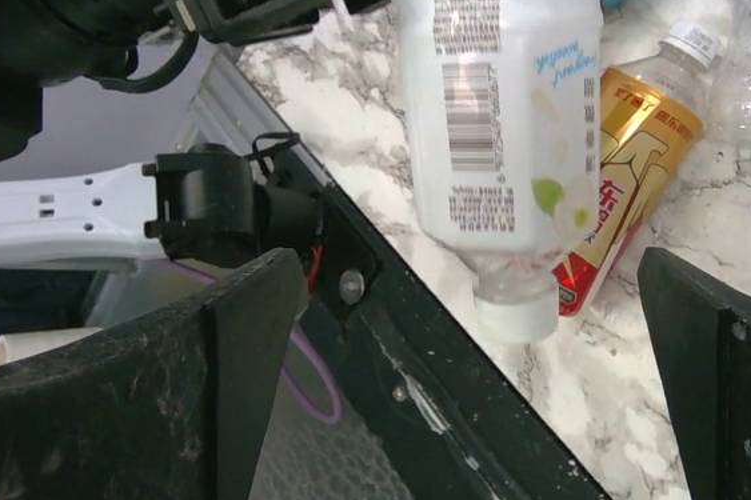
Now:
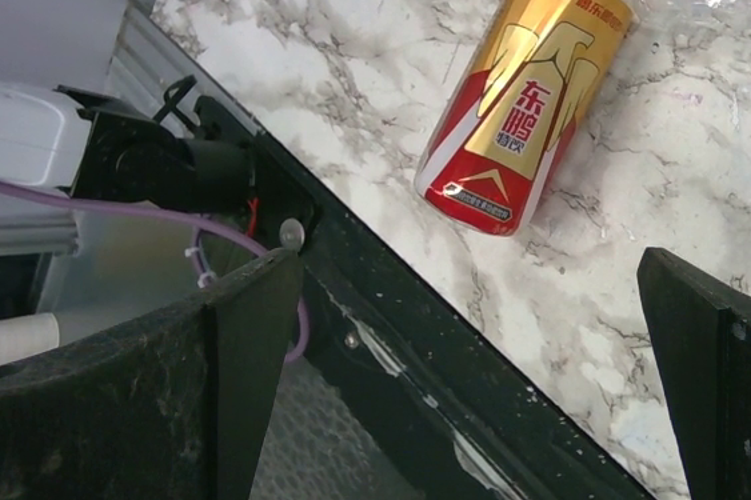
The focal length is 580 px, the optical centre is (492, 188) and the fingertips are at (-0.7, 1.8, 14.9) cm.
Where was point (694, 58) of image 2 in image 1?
out of view
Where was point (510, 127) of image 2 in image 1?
[584, 219]
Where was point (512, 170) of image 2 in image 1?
[582, 257]
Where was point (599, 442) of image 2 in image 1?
out of view
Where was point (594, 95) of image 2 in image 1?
[660, 194]
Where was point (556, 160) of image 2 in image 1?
[621, 251]
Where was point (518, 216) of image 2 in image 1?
[581, 300]
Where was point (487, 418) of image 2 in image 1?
[526, 485]
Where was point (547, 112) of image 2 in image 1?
[619, 209]
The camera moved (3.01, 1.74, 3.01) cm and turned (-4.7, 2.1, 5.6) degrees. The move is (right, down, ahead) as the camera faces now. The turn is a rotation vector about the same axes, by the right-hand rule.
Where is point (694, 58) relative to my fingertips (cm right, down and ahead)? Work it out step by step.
Match in image 1: out of view, so can't triangulate
Estimated depth ≈ 30.6 cm
Right of the camera = (x - centre x) · depth / focal length = (694 - 492) · 30.6 / 580 = 10.7 cm
Down from the camera = (y - centre y) · depth / focal length = (58 - 188) · 30.6 / 580 = -6.9 cm
Offset = (right, down, depth) - fingertips = (10.7, -6.9, 30.6) - (-0.7, 1.8, 14.9) = (11.4, -8.7, 15.7) cm
Between the fingers? no
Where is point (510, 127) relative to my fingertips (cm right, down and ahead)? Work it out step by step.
Match in image 1: (584, 219)
Lens distortion: small
Corrected for the turn = (584, 219) rotated by (4.7, -2.1, -5.6) degrees = (563, 163)
Parallax in x = 563 - 510 = 53 px
Pixels from centre = 563 - 492 = 71 px
Depth = (focal length · move right - pixels from centre · move ahead) / parallax = (580 · 3.01 - 71 · 3.01) / 53 = (1745.8 - 213.71) / 53 = 1532.09 / 53 = 28.9 cm
Right of the camera = (x - centre x) · depth / focal length = (510 - 492) · 28.9 / 580 = 0.9 cm
Down from the camera = (y - centre y) · depth / focal length = (127 - 188) · 28.9 / 580 = -3.0 cm
Offset = (right, down, depth) - fingertips = (0.9, -3.0, 28.9) - (-0.7, 1.8, 14.9) = (1.6, -4.8, 14.0) cm
Between the fingers? no
